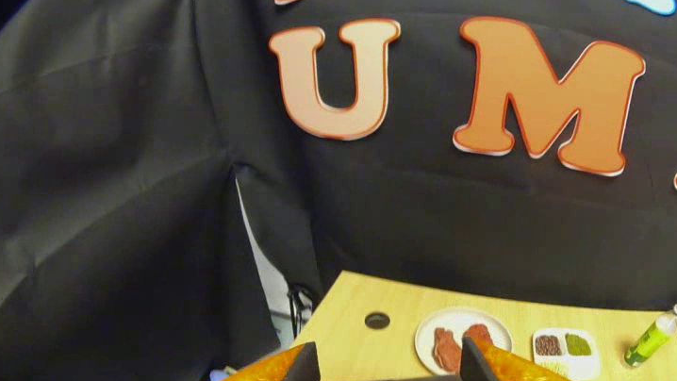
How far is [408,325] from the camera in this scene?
1.867ft

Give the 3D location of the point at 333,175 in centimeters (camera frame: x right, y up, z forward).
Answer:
(-1.3, 4.1, 74.7)

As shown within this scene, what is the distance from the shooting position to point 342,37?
1.891 feet

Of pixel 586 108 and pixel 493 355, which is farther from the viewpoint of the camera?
pixel 586 108

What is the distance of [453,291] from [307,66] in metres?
0.735

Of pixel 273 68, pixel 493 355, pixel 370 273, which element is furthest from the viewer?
pixel 370 273

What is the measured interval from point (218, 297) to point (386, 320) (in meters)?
0.571

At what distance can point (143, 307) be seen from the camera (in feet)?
1.923

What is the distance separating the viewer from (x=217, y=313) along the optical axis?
0.859 metres

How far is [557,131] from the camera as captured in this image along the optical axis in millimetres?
434

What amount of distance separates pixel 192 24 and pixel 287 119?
0.483 metres

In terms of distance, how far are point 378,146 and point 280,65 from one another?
0.342 metres

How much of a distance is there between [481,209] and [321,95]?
458 millimetres

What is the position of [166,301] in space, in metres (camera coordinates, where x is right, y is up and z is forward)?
(-0.476, -0.316, 0.664)

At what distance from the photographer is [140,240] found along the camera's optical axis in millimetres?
602

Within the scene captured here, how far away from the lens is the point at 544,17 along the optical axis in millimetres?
361

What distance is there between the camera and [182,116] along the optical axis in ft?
2.369

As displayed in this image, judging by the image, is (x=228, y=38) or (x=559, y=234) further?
(x=228, y=38)

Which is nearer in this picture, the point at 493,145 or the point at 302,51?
the point at 493,145

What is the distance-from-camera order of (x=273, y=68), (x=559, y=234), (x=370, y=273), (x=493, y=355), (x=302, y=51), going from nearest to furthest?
1. (x=493, y=355)
2. (x=559, y=234)
3. (x=302, y=51)
4. (x=273, y=68)
5. (x=370, y=273)

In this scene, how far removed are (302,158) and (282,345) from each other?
1056 mm

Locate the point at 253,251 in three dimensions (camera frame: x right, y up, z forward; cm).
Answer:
(-31.6, -24.4, 104.9)

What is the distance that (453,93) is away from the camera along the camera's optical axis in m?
0.518
